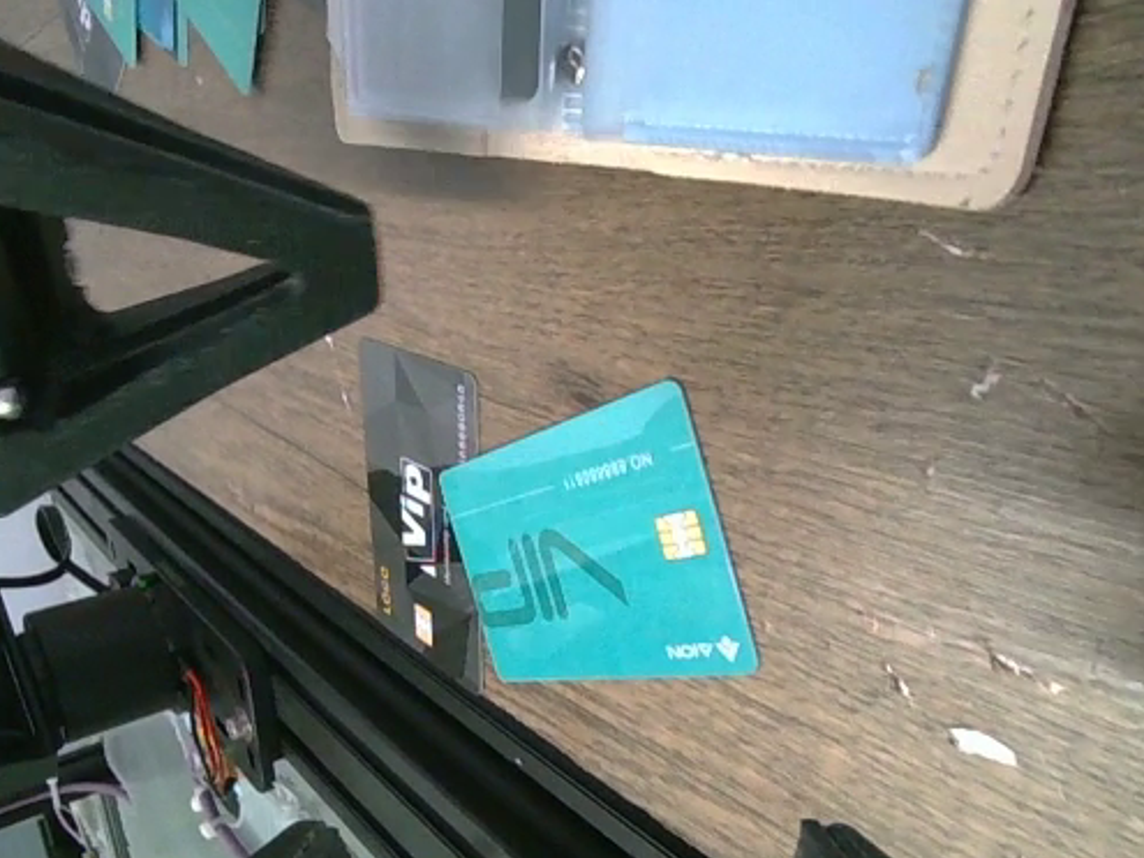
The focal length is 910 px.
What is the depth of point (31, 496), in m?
0.154
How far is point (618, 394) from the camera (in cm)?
16.9
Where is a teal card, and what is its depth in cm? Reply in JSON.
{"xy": [585, 526], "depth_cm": 18.6}
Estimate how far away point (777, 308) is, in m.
0.137
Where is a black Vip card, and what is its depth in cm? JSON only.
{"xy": [419, 401], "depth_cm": 22.4}
